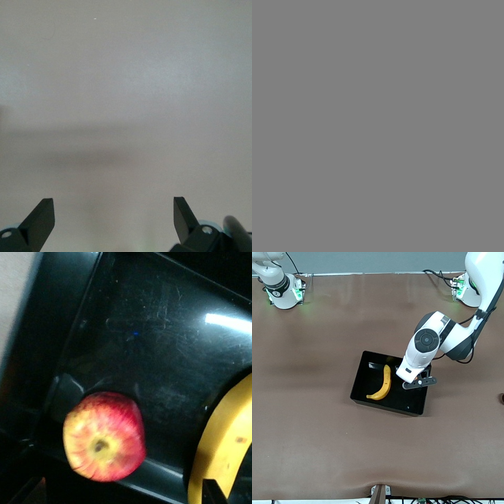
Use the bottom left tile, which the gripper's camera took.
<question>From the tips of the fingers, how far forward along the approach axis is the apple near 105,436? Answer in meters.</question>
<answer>roughly 0.040 m</answer>
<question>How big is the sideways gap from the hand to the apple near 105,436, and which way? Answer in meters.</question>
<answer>left by 0.017 m</answer>
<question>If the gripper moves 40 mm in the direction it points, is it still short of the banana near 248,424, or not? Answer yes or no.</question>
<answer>yes</answer>
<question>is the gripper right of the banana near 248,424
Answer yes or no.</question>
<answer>no</answer>
